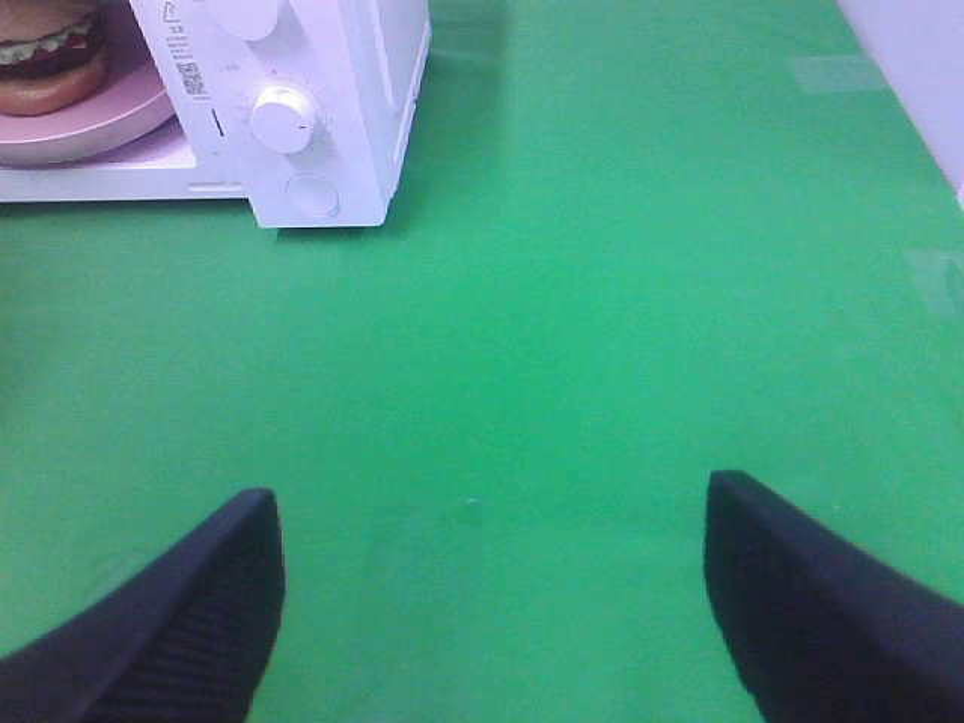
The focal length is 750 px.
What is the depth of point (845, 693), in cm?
8.1
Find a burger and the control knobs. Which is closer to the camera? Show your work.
Burger: at (45, 62), depth ≈ 54.1 cm
Control knobs: at (288, 119), depth ≈ 45.0 cm
Compare the depths: 45.0 < 54.1
Closer: control knobs
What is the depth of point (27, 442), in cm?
44.3
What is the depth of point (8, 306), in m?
0.520
